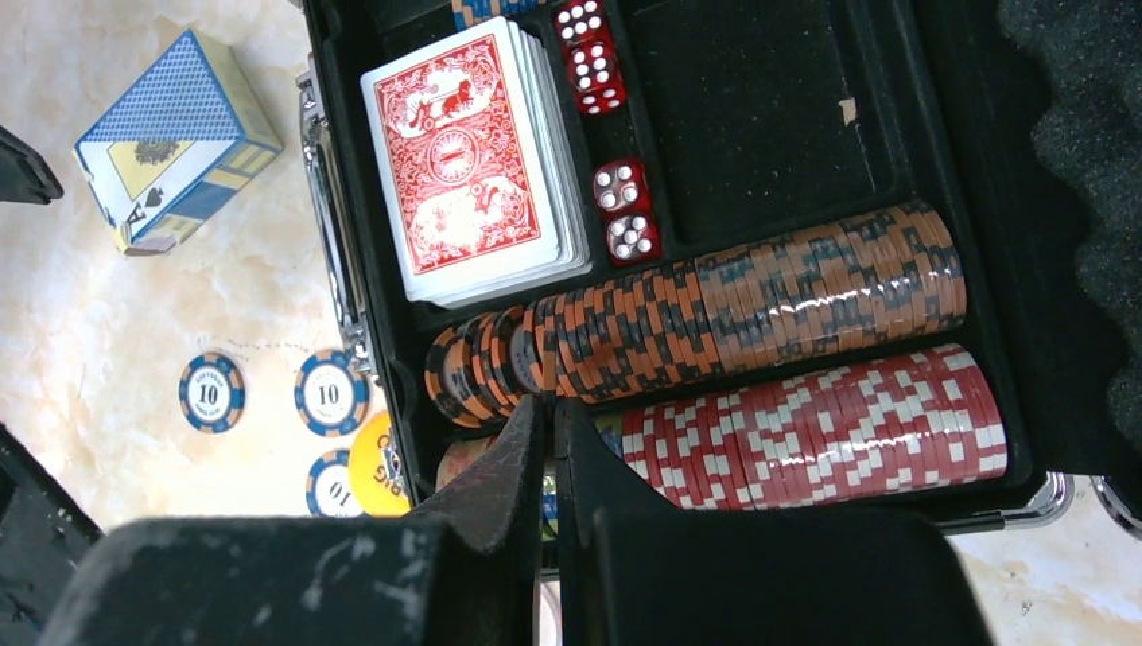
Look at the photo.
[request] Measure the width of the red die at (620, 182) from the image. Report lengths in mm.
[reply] It measures about 19 millimeters.
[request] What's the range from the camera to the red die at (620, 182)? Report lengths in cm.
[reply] The depth is 19.8 centimeters.
